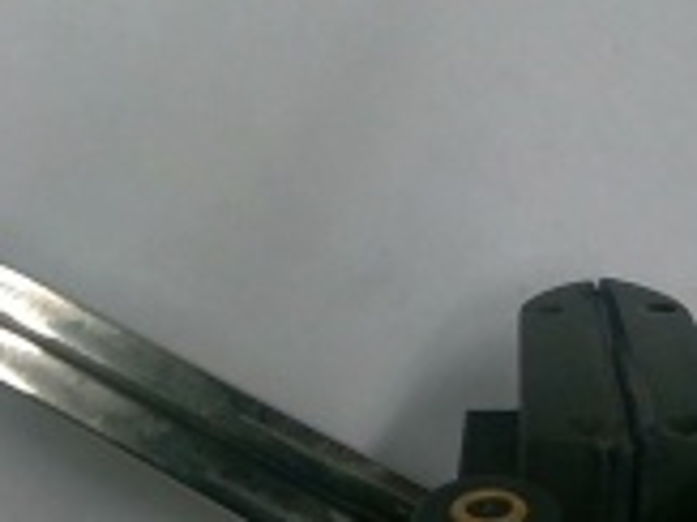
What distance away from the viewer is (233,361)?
11.5 centimetres

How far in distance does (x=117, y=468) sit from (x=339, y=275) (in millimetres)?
34

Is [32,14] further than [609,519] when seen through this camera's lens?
Yes

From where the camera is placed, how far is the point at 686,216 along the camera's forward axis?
12.3 centimetres

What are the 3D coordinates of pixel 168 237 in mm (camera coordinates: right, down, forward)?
(-22, -3, 121)

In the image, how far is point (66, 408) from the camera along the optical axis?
0.361 ft

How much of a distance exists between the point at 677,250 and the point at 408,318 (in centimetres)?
3.8

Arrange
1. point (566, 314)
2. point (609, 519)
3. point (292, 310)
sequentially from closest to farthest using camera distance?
point (609, 519), point (566, 314), point (292, 310)

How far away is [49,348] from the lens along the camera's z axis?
11.3 cm

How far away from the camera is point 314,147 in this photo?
127mm

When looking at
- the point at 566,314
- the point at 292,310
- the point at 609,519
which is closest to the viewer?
the point at 609,519

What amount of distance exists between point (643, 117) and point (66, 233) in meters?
0.078

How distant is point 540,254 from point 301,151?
3.4cm

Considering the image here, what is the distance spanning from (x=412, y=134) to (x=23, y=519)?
66 mm

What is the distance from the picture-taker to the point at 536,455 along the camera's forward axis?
7.0 centimetres

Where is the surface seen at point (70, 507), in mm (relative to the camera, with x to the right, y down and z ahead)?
(-30, 27, 108)

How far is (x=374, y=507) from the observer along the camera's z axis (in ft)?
0.319

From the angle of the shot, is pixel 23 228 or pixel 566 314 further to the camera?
pixel 23 228

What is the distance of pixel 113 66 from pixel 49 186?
0.019m

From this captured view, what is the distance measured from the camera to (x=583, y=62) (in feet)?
0.438

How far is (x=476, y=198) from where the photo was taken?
0.124 m

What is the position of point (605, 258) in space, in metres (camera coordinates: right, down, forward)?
(0.034, 0.000, 0.120)
